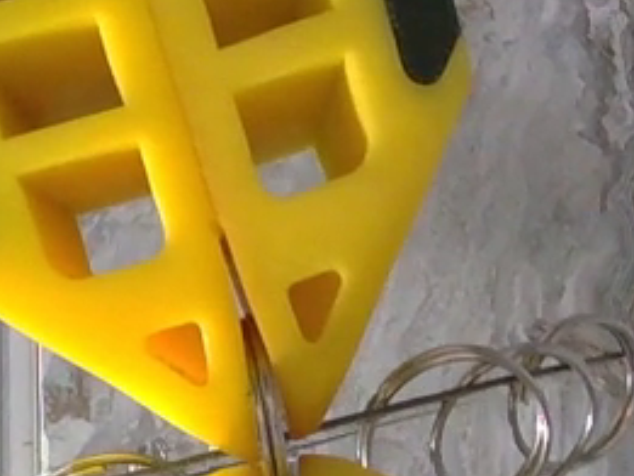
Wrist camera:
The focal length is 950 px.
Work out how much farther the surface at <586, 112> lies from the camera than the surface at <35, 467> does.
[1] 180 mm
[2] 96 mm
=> 2
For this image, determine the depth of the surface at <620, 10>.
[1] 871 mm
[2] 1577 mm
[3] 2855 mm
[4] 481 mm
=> 4
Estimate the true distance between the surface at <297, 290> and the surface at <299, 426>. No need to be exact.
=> 13 mm
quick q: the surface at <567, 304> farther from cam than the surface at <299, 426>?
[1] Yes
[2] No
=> 1
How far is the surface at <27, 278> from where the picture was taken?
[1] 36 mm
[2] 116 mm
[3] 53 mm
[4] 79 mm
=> 4
